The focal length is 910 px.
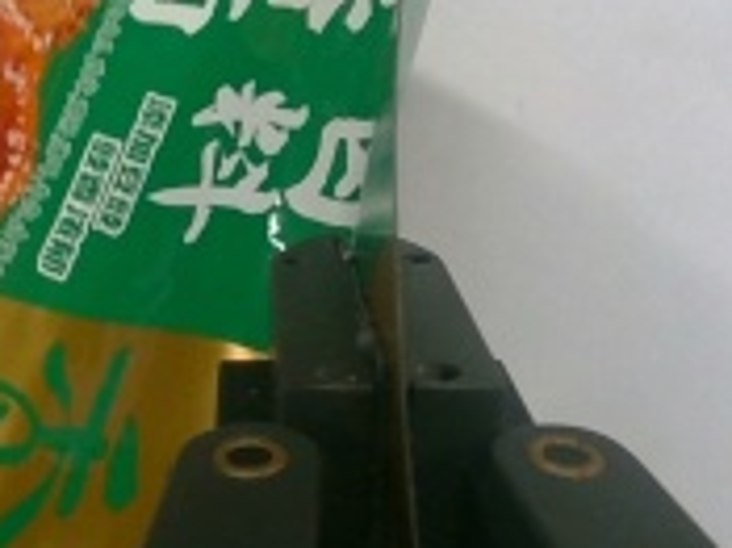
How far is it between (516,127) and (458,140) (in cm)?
1.3

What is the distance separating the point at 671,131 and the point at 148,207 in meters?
0.11

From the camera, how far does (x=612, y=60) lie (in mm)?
207

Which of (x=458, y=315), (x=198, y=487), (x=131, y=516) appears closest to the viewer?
(x=198, y=487)

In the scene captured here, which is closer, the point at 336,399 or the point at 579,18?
the point at 336,399

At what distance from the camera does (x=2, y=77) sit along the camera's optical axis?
0.622 ft

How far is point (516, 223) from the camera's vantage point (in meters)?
0.19

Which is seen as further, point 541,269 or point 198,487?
point 541,269

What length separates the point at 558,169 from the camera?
194mm

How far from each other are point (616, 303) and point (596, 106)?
47 mm

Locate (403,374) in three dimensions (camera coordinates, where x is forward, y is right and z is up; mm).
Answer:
(81, 3, -9)

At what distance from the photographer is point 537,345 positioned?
0.573 feet

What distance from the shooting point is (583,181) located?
0.630 feet

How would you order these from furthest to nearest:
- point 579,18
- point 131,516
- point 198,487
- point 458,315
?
point 579,18, point 131,516, point 458,315, point 198,487

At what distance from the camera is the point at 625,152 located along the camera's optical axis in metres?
0.20

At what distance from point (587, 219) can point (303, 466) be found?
12.9 centimetres

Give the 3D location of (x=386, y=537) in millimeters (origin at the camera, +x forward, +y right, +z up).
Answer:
(81, 2, -23)

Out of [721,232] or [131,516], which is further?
[721,232]

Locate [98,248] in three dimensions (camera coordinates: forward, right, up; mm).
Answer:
(171, -52, 5)

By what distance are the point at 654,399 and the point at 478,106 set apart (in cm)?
7.3

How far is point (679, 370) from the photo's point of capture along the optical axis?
0.564 ft

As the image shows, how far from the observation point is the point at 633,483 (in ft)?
0.23

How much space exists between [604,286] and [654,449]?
3.3cm
